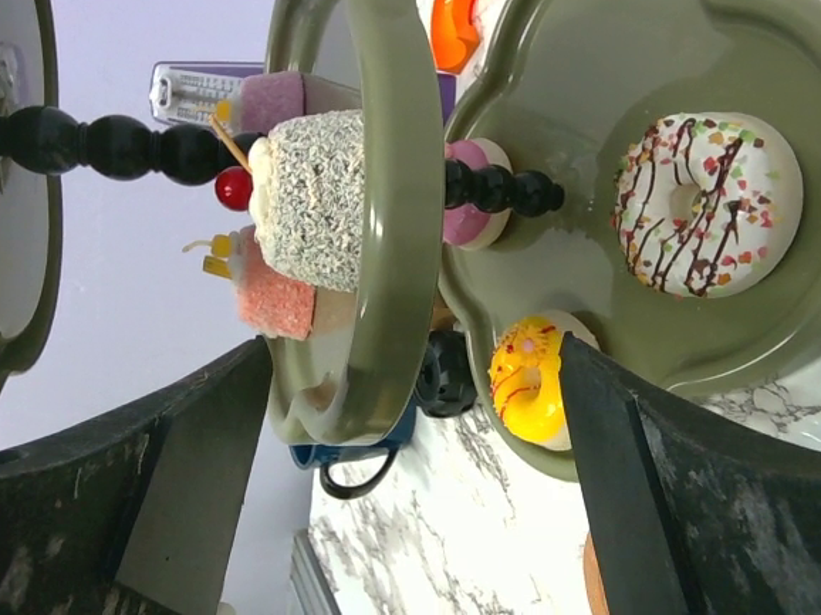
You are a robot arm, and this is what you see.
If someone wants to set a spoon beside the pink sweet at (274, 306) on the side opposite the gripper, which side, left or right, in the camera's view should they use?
left

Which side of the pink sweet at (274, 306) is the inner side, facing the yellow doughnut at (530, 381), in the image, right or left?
right

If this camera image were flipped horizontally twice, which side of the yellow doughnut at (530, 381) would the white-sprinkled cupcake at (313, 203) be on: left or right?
left

